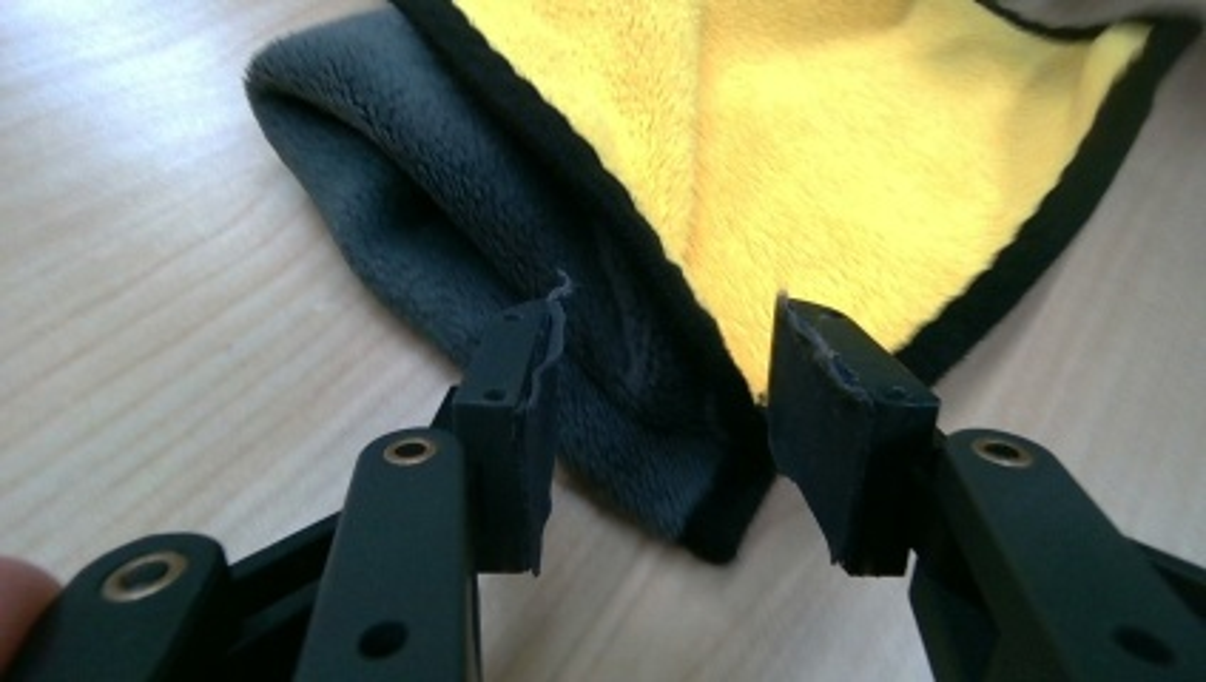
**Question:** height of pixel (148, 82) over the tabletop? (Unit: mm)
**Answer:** 0 millimetres

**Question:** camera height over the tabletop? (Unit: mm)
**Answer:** 119 millimetres

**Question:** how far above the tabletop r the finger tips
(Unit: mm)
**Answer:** 23 millimetres

